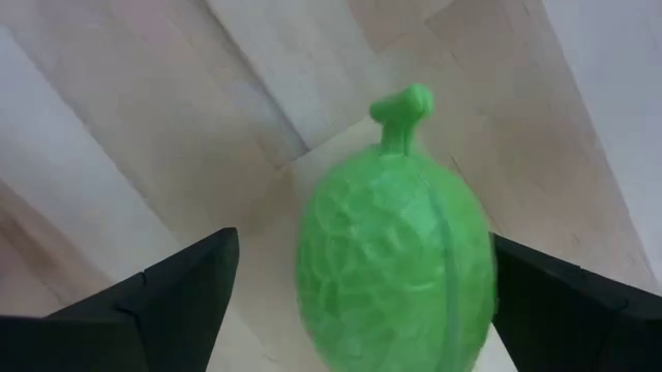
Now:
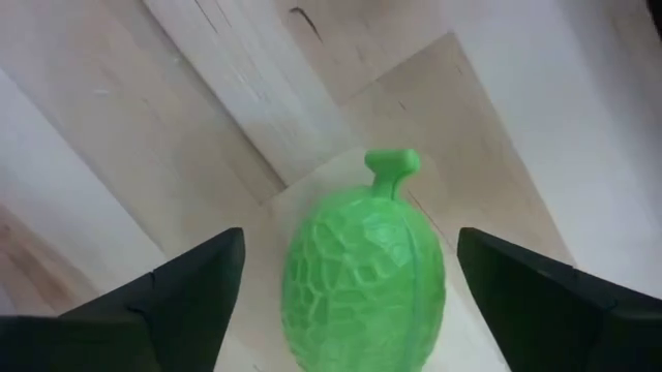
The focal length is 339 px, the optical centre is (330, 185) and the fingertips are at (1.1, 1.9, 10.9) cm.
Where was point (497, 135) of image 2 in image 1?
[565, 94]
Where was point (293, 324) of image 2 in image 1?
[306, 316]
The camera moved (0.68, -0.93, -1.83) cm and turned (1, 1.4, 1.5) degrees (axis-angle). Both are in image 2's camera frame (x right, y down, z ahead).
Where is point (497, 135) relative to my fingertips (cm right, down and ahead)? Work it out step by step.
Same point in image 1: (565, 94)
Lens distortion: small
Without the rotation = (565, 94) rotated by (-1, -1.4, -1.5) degrees = (550, 96)
Disparity in x = 550 - 497 = 53 px
Pixels from centre = 550 - 330 = 220 px
Depth = (focal length * move right - pixels from centre * move ahead) / disparity = (339 * 0.68 - 220 * (-1.83)) / 53 = (230.52 - (-402.6)) / 53 = 633.12 / 53 = 11.9 cm
Right of the camera = (x - centre x) * depth / focal length = (497 - 330) * 11.9 / 339 = 5.9 cm
Down from the camera = (y - centre y) * depth / focal length = (135 - 185) * 11.9 / 339 = -1.8 cm
Offset = (right, down, depth) - fingertips = (5.9, -1.8, 11.9) - (1.1, 1.9, 10.9) = (4.8, -3.7, 1.0) cm
Between the fingers? no
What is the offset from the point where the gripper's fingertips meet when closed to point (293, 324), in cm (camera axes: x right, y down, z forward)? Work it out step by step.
Same point in image 1: (306, 316)
Lens distortion: small
Without the rotation = (306, 316) rotated by (-1, -1.4, -1.5) degrees = (301, 324)
Disparity in x = 301 - 293 = 8 px, too small to triangulate
Depth by eye: about 9.1 cm
Right of the camera = (x - centre x) * depth / focal length = (293 - 330) * 9.1 / 339 = -1.0 cm
Down from the camera = (y - centre y) * depth / focal length = (324 - 185) * 9.1 / 339 = 3.7 cm
Offset = (right, down, depth) - fingertips = (-1.0, 3.7, 9.1) - (1.1, 1.9, 10.9) = (-2.1, 1.8, -1.8) cm
Between the fingers? maybe
